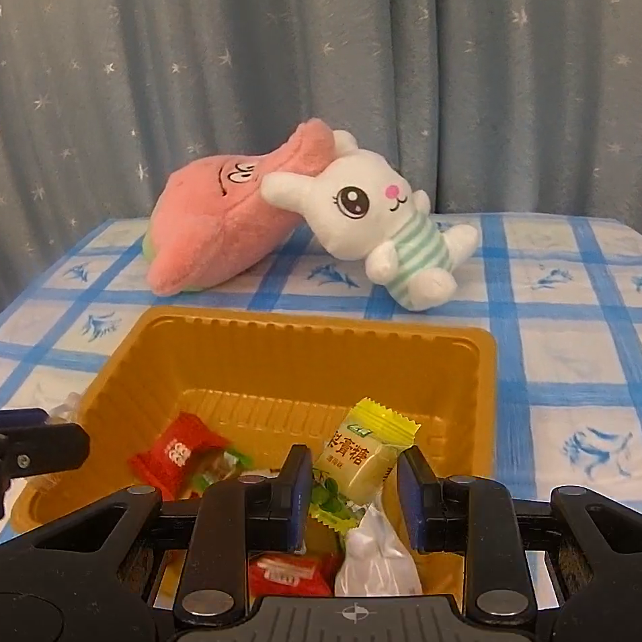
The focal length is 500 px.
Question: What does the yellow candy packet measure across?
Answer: 2.0 cm.

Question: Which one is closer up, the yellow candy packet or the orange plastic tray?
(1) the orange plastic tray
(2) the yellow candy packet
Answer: (2) the yellow candy packet

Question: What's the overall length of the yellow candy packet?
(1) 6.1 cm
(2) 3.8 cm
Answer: (2) 3.8 cm

